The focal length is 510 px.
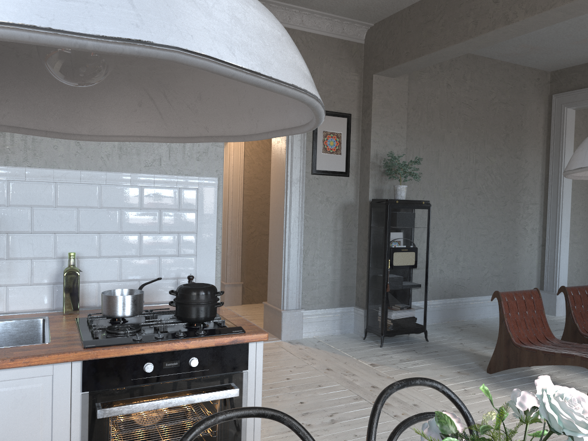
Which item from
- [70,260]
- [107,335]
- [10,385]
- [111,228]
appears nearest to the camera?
[10,385]

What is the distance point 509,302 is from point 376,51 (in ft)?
9.33

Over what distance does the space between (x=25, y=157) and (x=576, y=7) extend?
3.47 meters

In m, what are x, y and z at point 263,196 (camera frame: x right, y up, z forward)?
(-0.71, 0.33, 6.97)

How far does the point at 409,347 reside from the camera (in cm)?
504

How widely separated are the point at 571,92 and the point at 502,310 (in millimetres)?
3867

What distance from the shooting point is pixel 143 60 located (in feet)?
1.67

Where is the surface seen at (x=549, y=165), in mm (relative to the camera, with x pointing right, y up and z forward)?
(3185, 749, 6944)

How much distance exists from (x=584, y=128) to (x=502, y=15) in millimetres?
4305

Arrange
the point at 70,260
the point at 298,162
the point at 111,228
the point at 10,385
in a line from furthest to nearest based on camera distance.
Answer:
the point at 298,162
the point at 111,228
the point at 70,260
the point at 10,385

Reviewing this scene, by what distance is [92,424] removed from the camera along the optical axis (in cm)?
181

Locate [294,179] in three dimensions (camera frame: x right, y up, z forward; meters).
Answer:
(-0.22, 0.42, 5.16)

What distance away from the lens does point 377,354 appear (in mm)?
4776

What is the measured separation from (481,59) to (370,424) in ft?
19.6

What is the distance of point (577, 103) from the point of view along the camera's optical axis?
6.56 m

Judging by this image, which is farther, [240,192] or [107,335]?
[240,192]

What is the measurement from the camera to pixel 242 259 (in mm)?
6858

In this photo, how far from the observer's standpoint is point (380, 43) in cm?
524

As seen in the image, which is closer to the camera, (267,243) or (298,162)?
(298,162)

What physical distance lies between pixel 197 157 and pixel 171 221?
1.21ft

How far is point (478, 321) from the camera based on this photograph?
6301mm

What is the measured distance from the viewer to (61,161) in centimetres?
240

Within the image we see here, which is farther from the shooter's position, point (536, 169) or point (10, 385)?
point (536, 169)
